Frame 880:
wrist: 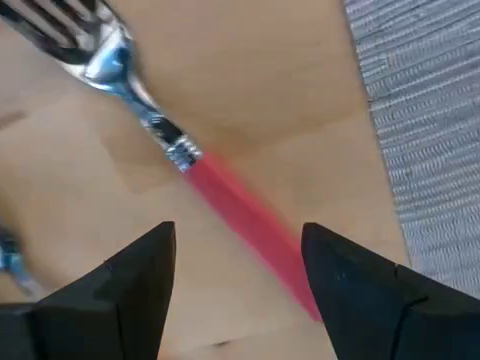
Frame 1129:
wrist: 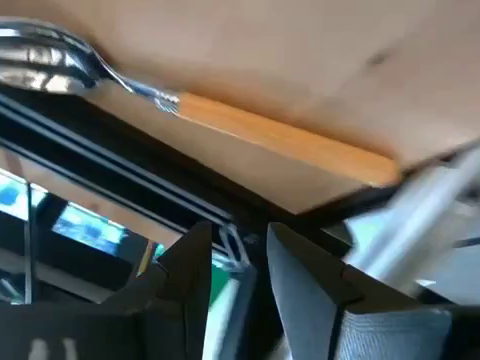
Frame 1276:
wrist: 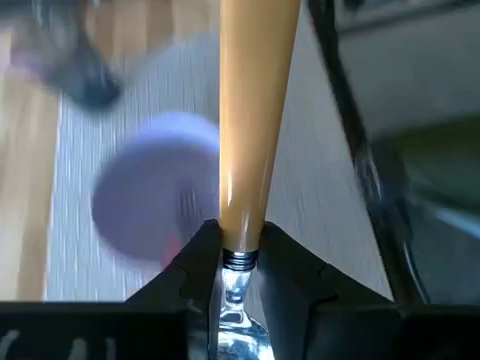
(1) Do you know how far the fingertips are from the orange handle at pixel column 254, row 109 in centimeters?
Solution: 4.6 centimeters.
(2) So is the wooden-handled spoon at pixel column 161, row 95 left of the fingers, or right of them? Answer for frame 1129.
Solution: Left.
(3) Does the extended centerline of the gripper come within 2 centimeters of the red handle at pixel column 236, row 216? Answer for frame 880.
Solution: Yep.
